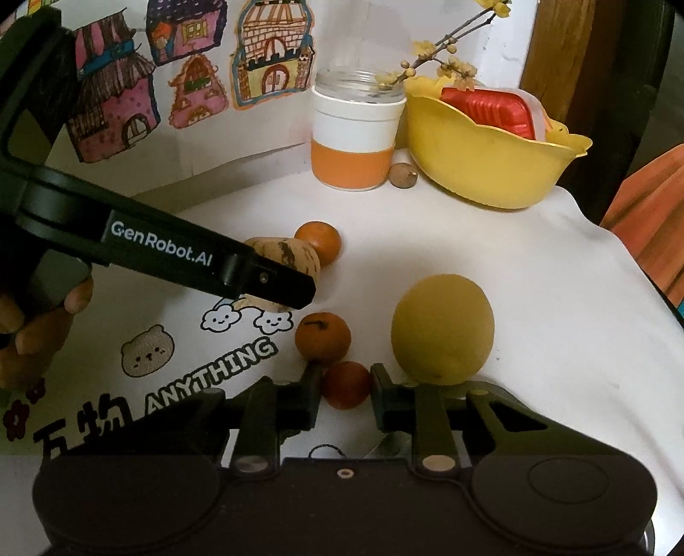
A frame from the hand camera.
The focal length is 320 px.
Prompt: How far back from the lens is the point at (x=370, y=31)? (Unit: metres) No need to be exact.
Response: About 0.23 m.

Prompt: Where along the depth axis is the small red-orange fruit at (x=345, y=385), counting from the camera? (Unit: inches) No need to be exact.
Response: That's 5 in.

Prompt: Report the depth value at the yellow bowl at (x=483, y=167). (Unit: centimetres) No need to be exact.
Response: It's 24 cm away.

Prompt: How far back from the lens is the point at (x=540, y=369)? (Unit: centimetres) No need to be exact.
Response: Estimated at 18 cm.

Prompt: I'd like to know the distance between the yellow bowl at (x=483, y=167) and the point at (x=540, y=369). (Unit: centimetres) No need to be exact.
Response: Around 17 cm, point to point.

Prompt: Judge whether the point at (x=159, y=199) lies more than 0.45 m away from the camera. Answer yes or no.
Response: No.

